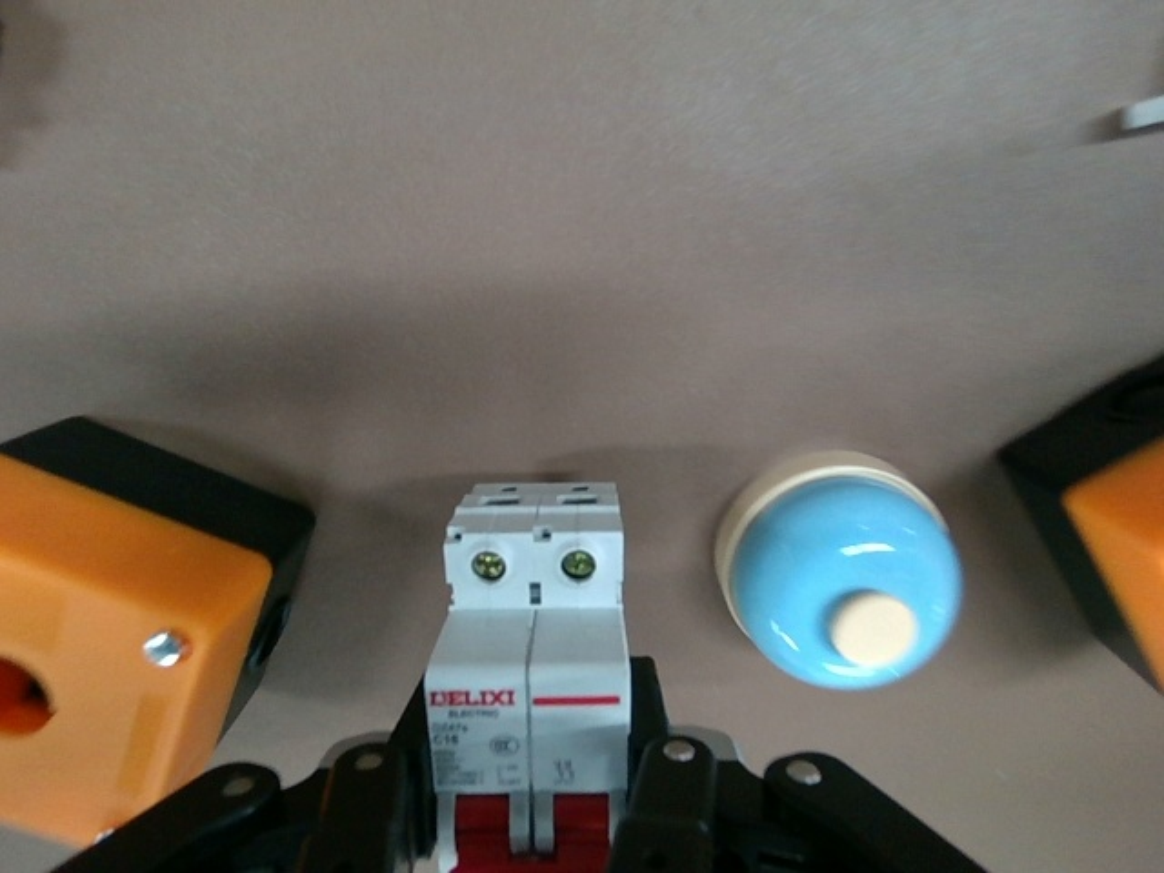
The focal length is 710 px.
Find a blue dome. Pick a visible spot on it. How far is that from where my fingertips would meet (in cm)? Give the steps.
Where the fingertips would meet: at (540, 695), depth ≈ 16.4 cm
Blue dome: at (842, 592), depth ≈ 16.6 cm
Ahead = object depth - fingertip depth = 16.6 - 16.4 = 0.2 cm
Right of the fingertips ≈ 7.1 cm
Down from the fingertips ≈ -2.4 cm
Total distance = √(ahead² + right² + down²) = √(0.2² + 7.1² + (-2.4)²) = 7.5 cm
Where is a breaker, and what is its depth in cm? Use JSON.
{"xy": [533, 662], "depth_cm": 12.7}
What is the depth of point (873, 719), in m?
0.22
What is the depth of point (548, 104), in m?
0.17
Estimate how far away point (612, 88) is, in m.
0.17
